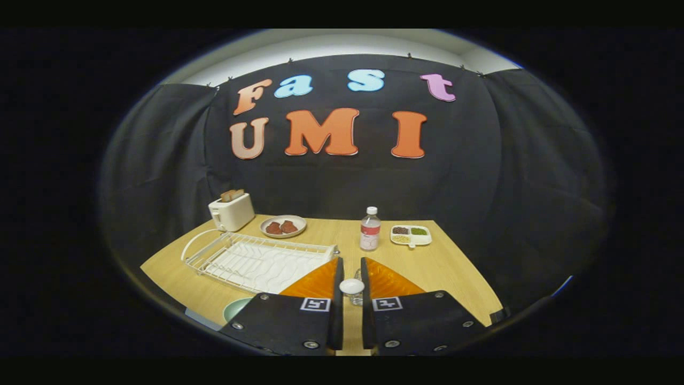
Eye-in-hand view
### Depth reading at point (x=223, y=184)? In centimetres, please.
91.6

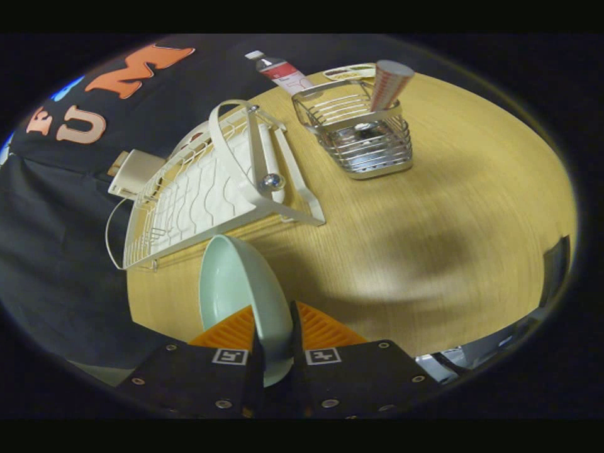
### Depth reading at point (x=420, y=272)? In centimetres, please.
17.5

